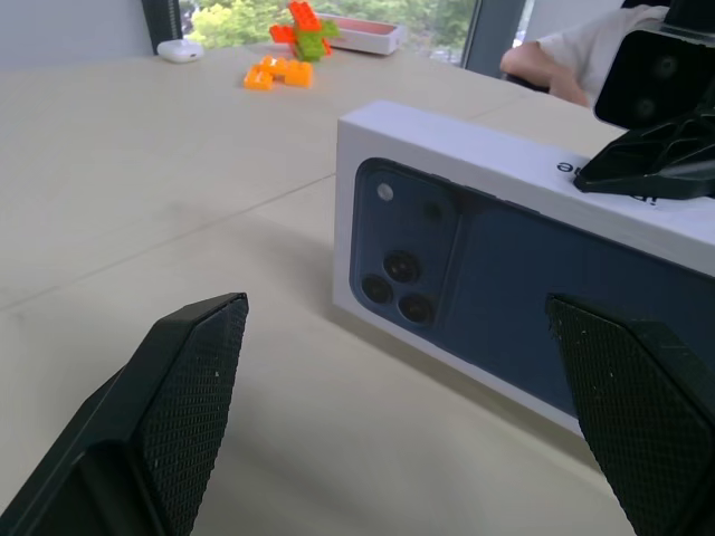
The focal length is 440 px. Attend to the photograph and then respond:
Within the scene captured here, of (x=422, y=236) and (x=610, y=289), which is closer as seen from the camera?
(x=610, y=289)

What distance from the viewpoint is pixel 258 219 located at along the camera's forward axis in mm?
304

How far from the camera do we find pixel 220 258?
0.269 metres

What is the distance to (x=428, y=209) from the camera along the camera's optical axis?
6.36 inches

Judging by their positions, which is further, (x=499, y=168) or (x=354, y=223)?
(x=354, y=223)

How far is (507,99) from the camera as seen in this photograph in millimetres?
610

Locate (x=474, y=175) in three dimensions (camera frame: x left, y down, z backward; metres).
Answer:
(-0.038, -0.031, -0.145)

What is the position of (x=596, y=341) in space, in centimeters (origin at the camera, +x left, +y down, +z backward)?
(-4.5, 1.3, -8.3)

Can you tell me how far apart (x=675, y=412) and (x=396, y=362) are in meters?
0.159

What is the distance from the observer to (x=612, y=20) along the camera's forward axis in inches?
38.64

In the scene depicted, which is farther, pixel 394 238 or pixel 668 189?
pixel 394 238

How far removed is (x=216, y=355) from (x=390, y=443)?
12.1 cm

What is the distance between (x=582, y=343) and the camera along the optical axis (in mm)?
87

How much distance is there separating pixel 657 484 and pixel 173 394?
0.073 meters

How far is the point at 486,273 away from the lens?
0.524ft

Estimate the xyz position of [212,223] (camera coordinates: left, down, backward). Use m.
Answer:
(0.098, -0.031, -0.296)

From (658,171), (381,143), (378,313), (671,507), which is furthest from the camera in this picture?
(378,313)

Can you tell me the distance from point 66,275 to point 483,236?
22.7 cm

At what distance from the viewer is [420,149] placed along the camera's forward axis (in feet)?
0.497

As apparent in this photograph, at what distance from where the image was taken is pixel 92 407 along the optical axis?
6.1cm

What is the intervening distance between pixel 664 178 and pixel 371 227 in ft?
0.330

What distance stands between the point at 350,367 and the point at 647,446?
15.4 cm

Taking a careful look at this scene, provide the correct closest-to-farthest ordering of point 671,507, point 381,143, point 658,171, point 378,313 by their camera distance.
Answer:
1. point 671,507
2. point 658,171
3. point 381,143
4. point 378,313
